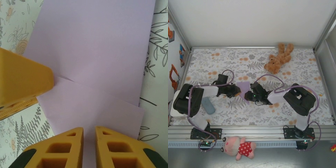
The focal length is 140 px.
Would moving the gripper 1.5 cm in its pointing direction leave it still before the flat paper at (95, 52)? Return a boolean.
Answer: true
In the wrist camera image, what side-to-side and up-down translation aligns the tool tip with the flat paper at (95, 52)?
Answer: 0.4 cm to the right, then 4.8 cm up
